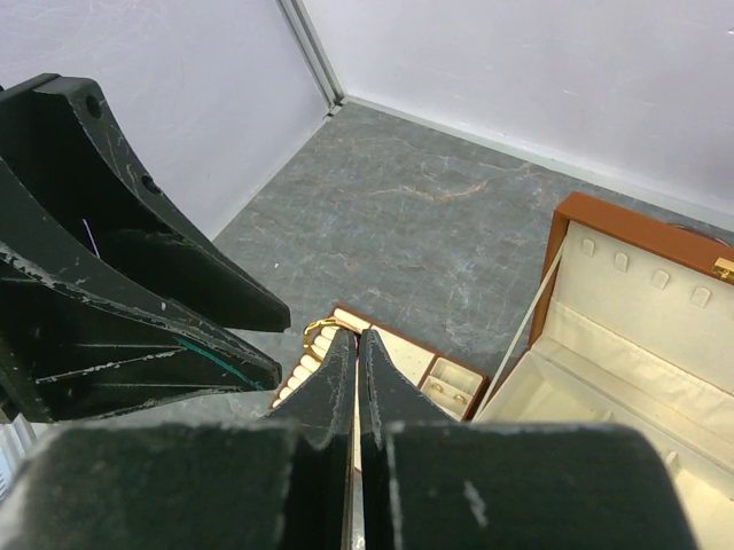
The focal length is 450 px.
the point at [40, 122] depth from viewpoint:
15.0 centimetres
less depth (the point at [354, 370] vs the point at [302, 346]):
the point at [354, 370]
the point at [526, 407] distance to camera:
46.0 centimetres
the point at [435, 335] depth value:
54.0 centimetres
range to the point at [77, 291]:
13.0 centimetres
